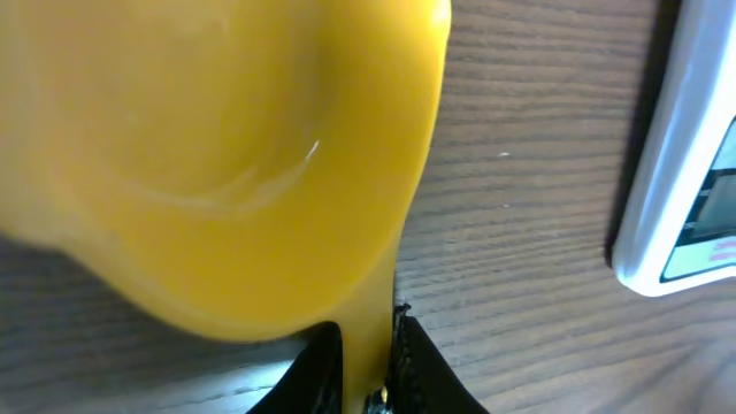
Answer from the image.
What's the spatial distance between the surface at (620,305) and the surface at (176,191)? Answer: around 15.4 cm
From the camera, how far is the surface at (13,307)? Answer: around 6.8 cm
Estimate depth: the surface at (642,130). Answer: around 11.7 cm
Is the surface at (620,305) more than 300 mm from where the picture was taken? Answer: nope
